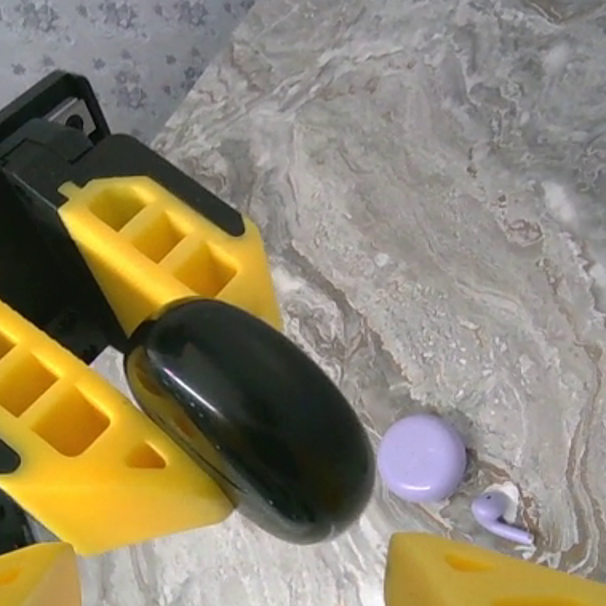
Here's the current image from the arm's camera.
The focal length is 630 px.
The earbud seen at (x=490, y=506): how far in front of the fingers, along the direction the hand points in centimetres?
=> Roughly 18.1 centimetres.
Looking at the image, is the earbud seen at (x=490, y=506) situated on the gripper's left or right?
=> Right.
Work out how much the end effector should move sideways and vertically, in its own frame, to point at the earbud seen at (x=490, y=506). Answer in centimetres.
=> 13.6 centimetres right, 14.7 centimetres down.
